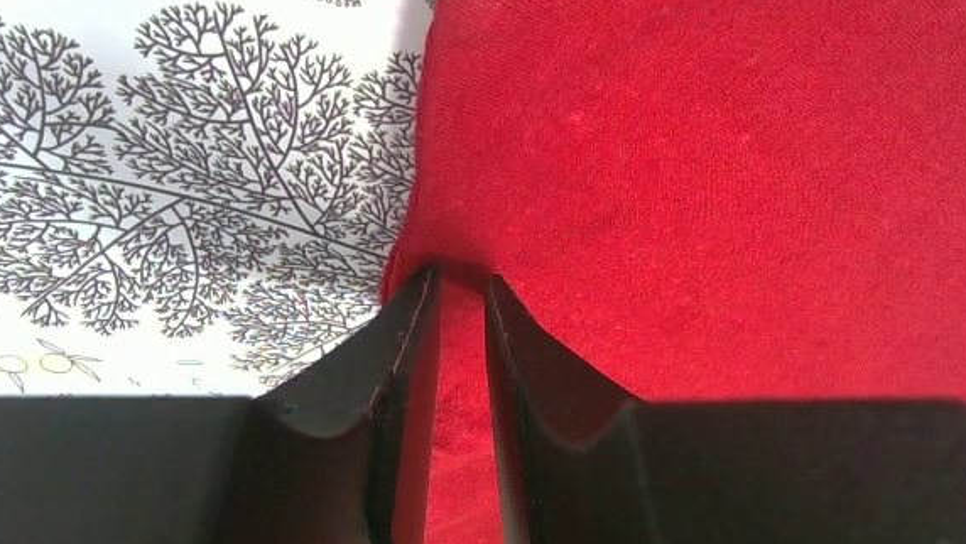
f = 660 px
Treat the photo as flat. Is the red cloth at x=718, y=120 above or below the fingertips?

above

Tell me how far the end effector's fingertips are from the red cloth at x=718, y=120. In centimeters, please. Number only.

6.5

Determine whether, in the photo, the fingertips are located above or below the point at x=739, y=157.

below

